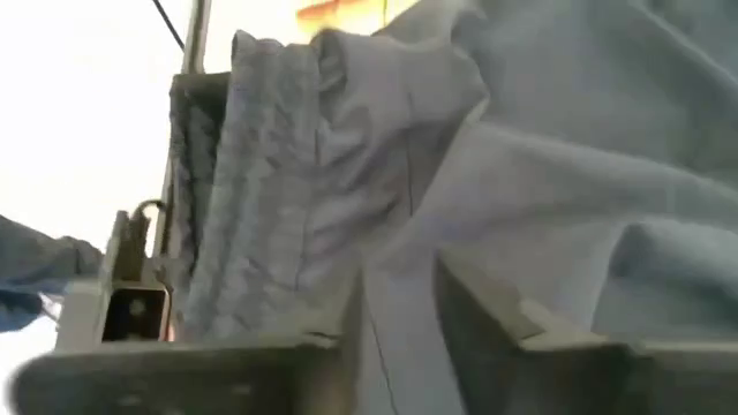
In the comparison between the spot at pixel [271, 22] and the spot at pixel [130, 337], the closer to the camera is the spot at pixel [130, 337].
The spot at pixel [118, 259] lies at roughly 20 centimetres from the camera.
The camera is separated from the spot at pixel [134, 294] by 20 centimetres.
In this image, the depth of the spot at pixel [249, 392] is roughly 4 centimetres.
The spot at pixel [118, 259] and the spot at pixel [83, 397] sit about 20 centimetres from each other.
